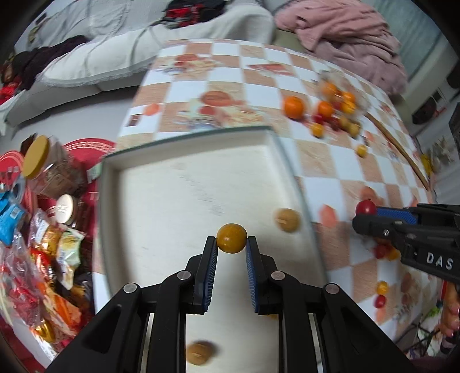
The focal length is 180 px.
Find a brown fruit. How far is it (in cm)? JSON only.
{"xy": [286, 218], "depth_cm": 17.8}
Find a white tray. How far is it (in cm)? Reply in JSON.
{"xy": [166, 194], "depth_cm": 19.1}
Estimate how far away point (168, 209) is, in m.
0.185
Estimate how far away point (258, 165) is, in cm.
22.0
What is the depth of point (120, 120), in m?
0.879
